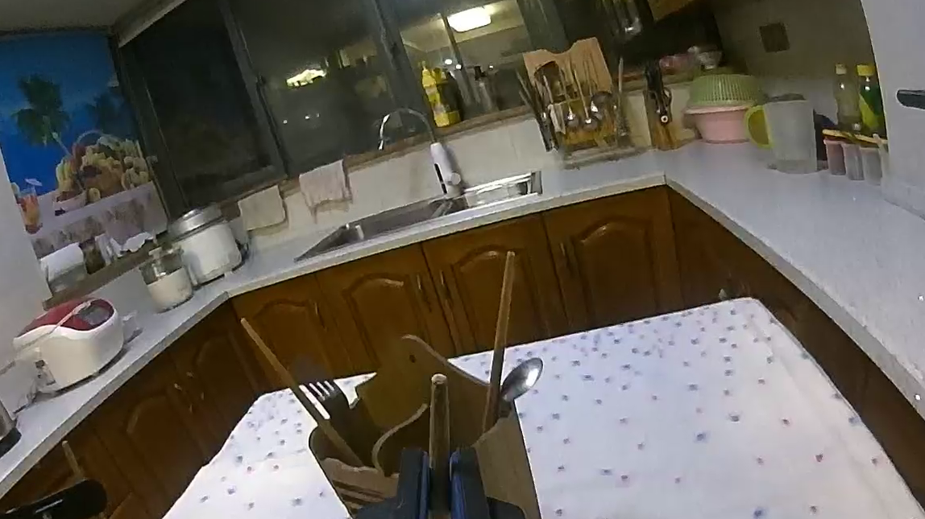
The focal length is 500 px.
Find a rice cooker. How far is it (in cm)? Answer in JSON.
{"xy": [70, 342], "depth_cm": 104.5}
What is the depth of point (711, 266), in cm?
95.0
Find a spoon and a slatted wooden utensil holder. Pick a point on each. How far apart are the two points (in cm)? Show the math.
Spoon: pixel (523, 378), depth ≈ 30.2 cm
Slatted wooden utensil holder: pixel (392, 400), depth ≈ 38.0 cm
Offset across the image ≈ 9.0 cm
Depth offset = 38.0 - 30.2 = 7.8 cm
Total distance = √(offset across the image² + depth offset²) = √(9.0² + 7.8²) = 11.9 cm
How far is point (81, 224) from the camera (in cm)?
167.4
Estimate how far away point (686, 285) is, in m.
1.217
